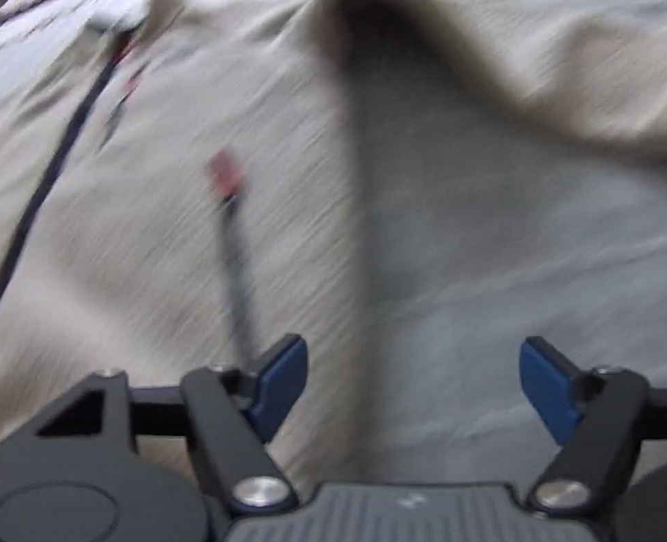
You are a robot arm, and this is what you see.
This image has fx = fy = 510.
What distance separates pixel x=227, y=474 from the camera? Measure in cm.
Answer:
6.6
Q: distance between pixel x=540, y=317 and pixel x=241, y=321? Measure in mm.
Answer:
136
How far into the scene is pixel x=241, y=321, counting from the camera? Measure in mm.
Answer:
237
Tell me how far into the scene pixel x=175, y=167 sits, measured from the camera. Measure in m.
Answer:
0.335
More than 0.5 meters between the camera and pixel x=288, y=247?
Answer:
No.
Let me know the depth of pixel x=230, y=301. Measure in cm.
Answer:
24.7
